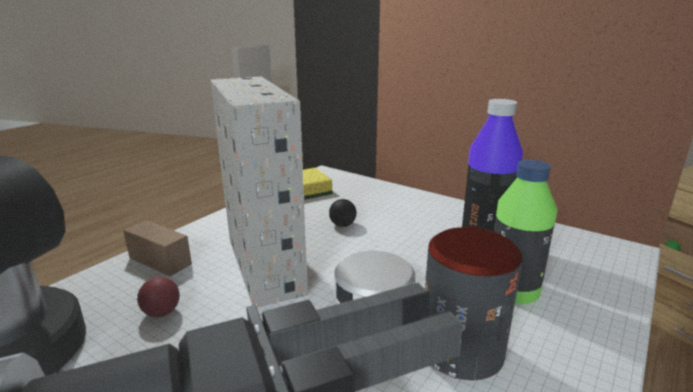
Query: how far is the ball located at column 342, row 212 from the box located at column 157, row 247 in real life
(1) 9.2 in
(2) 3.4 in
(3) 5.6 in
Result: 1
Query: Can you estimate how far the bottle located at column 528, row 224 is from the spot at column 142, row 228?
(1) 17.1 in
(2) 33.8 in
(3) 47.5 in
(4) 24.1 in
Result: 1
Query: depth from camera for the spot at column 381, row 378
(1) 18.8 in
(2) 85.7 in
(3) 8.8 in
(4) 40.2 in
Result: 3
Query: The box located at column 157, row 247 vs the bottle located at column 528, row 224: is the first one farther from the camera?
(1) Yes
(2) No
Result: 1
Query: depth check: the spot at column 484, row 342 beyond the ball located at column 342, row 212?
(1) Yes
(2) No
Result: 2
